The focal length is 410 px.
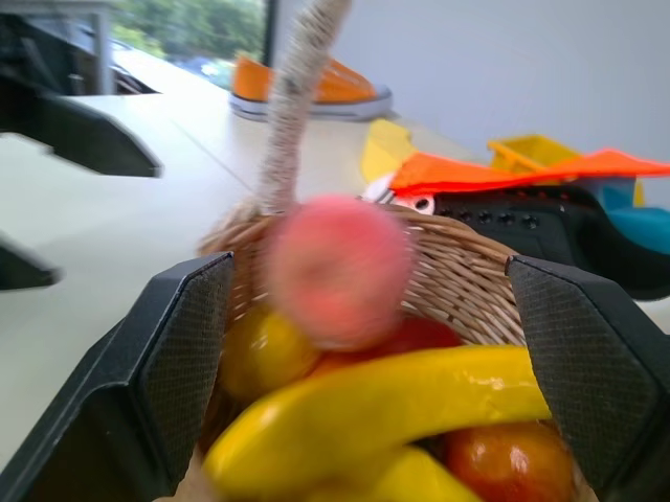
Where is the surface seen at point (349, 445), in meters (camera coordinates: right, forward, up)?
(0.007, 0.154, -0.073)

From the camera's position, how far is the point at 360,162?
1.843 feet

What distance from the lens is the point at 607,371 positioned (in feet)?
0.212

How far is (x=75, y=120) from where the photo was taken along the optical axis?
0.196m

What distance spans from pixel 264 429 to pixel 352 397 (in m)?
0.036

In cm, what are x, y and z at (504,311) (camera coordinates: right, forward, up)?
(9.9, 23.4, -3.5)

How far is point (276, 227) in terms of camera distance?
7.76 inches

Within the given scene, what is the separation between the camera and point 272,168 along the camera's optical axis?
0.183 metres

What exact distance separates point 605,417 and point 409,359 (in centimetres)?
11.2

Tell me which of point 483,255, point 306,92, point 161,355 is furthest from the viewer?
point 483,255

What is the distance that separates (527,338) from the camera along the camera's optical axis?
93mm

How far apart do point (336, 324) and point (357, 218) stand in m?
0.048

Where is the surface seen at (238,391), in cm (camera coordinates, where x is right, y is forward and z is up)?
(-4.4, 19.9, -6.8)

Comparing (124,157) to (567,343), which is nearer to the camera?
(567,343)

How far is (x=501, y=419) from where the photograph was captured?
0.176m

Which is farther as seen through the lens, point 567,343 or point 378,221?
point 378,221

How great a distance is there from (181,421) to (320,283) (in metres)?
0.112

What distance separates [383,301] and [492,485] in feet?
0.301

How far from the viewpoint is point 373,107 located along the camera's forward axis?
28.42 inches

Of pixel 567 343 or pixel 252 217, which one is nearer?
pixel 567 343

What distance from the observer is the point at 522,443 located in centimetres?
17.9

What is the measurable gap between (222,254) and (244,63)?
56.0 cm

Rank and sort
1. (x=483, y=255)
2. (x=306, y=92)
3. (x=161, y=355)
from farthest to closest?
(x=483, y=255)
(x=306, y=92)
(x=161, y=355)
